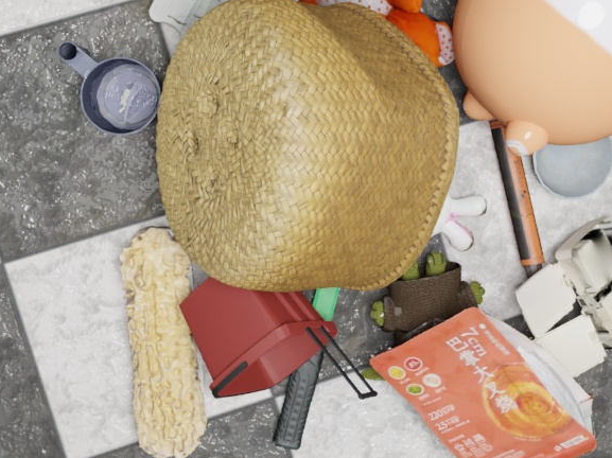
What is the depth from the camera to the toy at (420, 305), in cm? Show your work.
Opposite edges: (390, 346), (480, 285)
Real span across the line of sight: about 12.8 cm
Span in pixels = sqrt((480 - 390)^2 + (346 - 285)^2) = 109 px
Focal length: about 970 px
Depth = focal length * real span / span in pixels = 970 * 12.8 / 109 = 113.9 cm
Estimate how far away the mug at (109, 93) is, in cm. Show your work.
Opposite edges: (60, 45), (153, 119)
Real span across the line of sight: about 13.2 cm
Span in pixels = sqrt((153 - 60)^2 + (119 - 45)^2) = 119 px
Depth = focal length * real span / span in pixels = 970 * 13.2 / 119 = 107.6 cm
